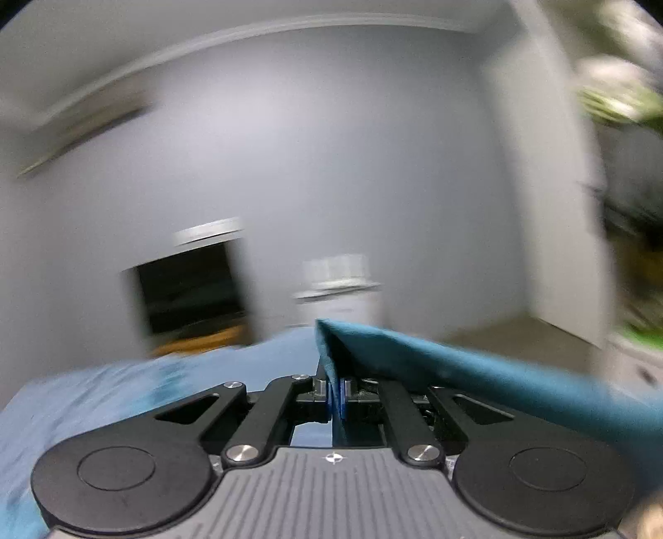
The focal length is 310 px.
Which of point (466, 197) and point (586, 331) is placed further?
point (466, 197)

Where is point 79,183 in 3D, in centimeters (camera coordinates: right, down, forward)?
(-214.5, -86.5, 181.3)

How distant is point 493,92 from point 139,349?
11.909 ft

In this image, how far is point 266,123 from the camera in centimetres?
197.7

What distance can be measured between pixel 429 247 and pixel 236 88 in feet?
6.331

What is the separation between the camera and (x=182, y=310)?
193.7 centimetres

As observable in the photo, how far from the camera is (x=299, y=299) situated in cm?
195.8

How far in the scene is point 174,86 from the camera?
1.859 m

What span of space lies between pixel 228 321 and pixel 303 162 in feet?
3.964

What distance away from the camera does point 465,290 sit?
2.294 m

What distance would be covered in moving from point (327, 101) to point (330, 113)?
11.0 cm

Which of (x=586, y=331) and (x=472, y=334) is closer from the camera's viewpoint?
(x=586, y=331)

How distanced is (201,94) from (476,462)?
2.623 meters

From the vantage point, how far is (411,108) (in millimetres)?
2090

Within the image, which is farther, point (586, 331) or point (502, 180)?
point (502, 180)

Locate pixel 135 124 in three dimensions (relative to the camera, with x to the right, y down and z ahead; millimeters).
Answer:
(-1606, -1304, 1842)

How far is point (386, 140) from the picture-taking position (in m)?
2.090

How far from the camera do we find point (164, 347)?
1919mm

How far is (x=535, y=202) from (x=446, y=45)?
165.5cm

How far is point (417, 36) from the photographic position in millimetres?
2027

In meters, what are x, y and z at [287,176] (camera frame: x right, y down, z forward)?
(-0.329, -0.765, 2.029)
